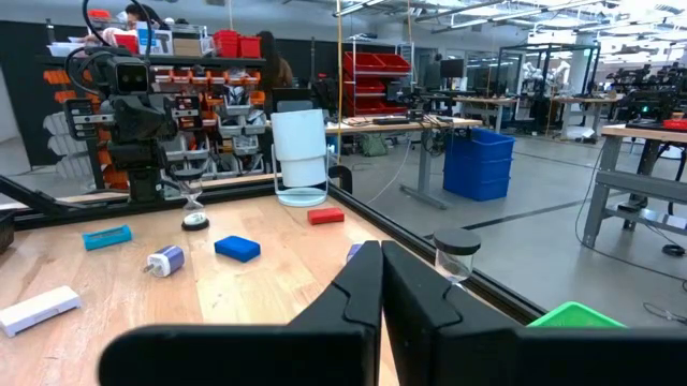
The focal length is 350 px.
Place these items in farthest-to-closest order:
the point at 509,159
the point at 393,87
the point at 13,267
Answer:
the point at 393,87 → the point at 509,159 → the point at 13,267

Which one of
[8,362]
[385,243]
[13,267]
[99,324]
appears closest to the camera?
[385,243]

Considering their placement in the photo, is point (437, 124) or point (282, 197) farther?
point (437, 124)

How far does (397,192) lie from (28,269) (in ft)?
10.325

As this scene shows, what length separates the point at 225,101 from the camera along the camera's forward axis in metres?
2.140

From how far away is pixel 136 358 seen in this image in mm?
35

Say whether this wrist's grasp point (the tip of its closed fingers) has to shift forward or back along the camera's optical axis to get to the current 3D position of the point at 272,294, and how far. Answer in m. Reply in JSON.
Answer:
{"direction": "forward", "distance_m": 0.313}

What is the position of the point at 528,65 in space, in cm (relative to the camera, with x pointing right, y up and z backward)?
(284.2, 198.9, -534.3)

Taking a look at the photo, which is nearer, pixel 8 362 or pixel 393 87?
pixel 8 362

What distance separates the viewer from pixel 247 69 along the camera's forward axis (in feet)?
7.229

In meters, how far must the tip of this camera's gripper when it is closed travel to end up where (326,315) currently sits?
0.051

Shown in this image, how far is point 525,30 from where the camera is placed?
17.716 feet

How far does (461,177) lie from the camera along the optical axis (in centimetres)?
327.0

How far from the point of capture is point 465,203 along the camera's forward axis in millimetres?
3159

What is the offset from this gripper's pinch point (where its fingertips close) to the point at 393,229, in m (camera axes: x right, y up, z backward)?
(0.069, -0.041, -0.465)

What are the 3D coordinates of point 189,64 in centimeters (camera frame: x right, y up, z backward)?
(-92.0, 76.3, -203.5)

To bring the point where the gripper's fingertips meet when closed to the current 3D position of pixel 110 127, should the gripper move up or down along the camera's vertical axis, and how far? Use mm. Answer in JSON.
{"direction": "up", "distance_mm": 117}

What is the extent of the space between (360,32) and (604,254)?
431.5cm

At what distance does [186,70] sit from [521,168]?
3.855m

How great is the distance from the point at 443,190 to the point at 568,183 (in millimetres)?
1432

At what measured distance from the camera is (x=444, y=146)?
334.9 cm

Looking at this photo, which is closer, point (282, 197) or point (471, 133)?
point (282, 197)

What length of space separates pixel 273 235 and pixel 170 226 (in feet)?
0.637

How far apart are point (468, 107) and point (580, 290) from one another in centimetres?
421.0

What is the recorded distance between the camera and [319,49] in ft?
15.126

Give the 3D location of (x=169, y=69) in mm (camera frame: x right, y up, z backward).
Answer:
(-1047, 742, -2045)

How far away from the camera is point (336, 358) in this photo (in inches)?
1.38
